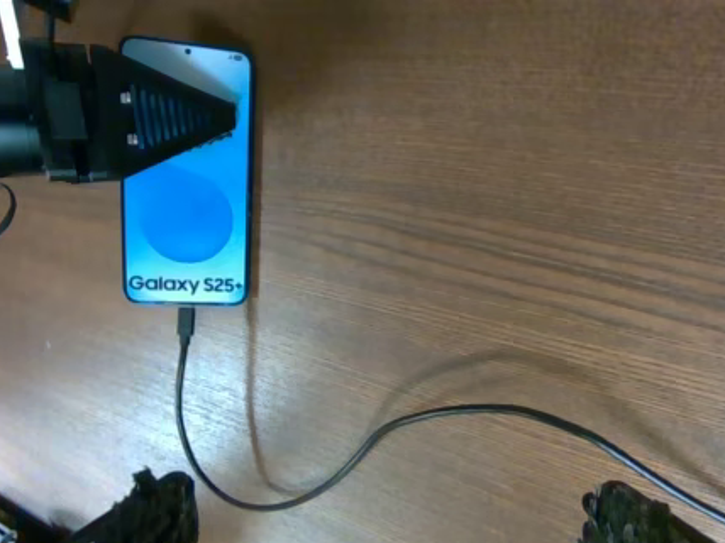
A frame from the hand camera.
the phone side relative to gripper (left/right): Left
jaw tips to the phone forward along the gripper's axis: 10.7 inches
